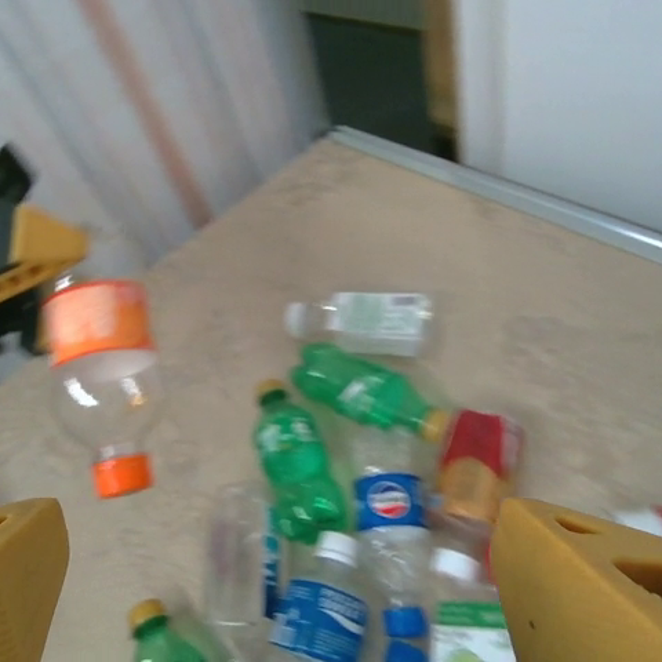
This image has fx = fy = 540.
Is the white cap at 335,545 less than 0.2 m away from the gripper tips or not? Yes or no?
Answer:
no
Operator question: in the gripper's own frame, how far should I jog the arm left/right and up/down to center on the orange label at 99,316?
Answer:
0.097 m to the left; 0.053 m down
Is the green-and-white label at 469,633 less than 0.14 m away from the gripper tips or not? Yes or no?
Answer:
no
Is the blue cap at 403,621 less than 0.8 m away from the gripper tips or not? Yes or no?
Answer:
yes
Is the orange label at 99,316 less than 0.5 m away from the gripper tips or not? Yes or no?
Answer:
yes
